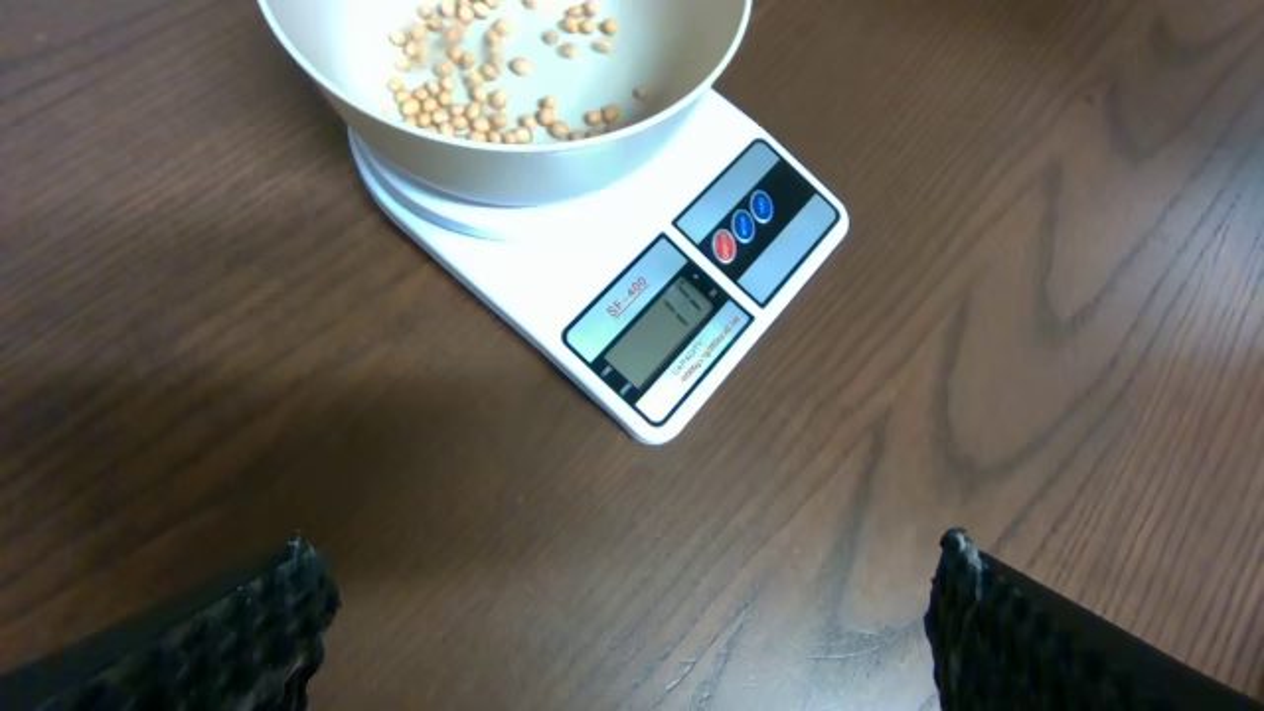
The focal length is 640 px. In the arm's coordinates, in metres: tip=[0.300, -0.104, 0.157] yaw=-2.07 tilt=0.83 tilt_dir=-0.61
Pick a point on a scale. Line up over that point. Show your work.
Scale: at (642, 275)
Where the gripper would land: (583, 596)
Gap right in the image ≈ 0.021 m
Gap up in the image ≈ 0.127 m
Image right, in the arm's axes = (cos(yaw), sin(yaw)) = (cos(-2.07), sin(-2.07)) = (-0.479, -0.878)
Image up, in the arm's axes = (-sin(yaw), cos(yaw)) = (0.878, -0.479)
Move = gap right × image right + gap up × image up = 0.021 × (-0.479, -0.878) + 0.127 × (0.878, -0.479) = (0.101, -0.079) m
New position = tip + move = (0.300, -0.104) + (0.101, -0.079) = (0.401, -0.183) m
Length of the move = √(0.101² + (-0.079)²) = 0.128 m
Already lined up (within 0.02 m)? 0.128 ≥ 0.02, so no
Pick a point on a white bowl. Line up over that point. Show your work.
White bowl: at (678, 38)
Where the gripper would land: (583, 596)
Gap right in the image ≈ 0.029 m
Gap up in the image ≈ 0.213 m
Image right, in the arm's axes = (cos(yaw), sin(yaw)) = (cos(-2.07), sin(-2.07)) = (-0.479, -0.878)
Image up, in the arm's axes = (-sin(yaw), cos(yaw)) = (0.878, -0.479)
Move = gap right × image right + gap up × image up = 0.029 × (-0.479, -0.878) + 0.213 × (0.878, -0.479) = (0.173, -0.127) m
New position = tip + move = (0.300, -0.104) + (0.173, -0.127) = (0.473, -0.231) m
Length of the move = √(0.173² + (-0.127)²) = 0.215 m
Already lined up (within 0.02 m)? 0.215 ≥ 0.02, so no
